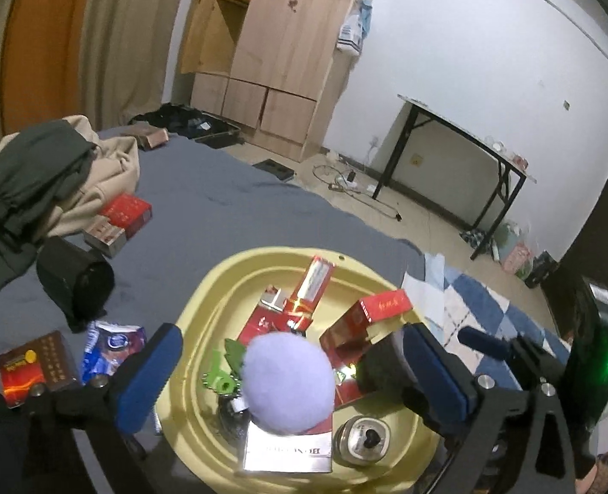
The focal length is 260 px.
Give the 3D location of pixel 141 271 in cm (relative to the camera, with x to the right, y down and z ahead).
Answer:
(-17.1, 2.5, 24.1)

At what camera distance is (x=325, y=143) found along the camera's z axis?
1.920 meters

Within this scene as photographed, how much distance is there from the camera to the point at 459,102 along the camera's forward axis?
1.364 meters

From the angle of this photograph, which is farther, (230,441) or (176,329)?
(230,441)

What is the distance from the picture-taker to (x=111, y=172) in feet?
0.911

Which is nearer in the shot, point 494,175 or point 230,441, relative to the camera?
point 230,441

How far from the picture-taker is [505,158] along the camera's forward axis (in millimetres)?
1083

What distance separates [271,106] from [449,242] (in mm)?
1439

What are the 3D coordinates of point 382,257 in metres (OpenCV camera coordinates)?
(0.117, 0.016, 0.382)

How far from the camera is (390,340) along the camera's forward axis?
191 millimetres

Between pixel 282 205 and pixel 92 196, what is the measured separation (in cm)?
27.7

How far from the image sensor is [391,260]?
0.382m

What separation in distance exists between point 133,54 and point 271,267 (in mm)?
1741

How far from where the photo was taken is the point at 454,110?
1409 millimetres

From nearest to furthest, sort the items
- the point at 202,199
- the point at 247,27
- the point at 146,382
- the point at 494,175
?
the point at 146,382 → the point at 202,199 → the point at 247,27 → the point at 494,175

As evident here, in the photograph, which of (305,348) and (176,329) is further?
(305,348)

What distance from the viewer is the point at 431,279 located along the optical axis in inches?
14.36

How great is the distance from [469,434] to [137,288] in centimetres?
27.7

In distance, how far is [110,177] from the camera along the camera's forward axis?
0.910 ft

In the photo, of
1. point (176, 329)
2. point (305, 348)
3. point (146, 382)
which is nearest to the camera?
point (146, 382)

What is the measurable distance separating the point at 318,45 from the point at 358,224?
1370 mm

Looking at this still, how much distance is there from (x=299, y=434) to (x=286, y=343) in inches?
2.31

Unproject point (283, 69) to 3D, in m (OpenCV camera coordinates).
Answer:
(-0.113, -1.084, 1.351)
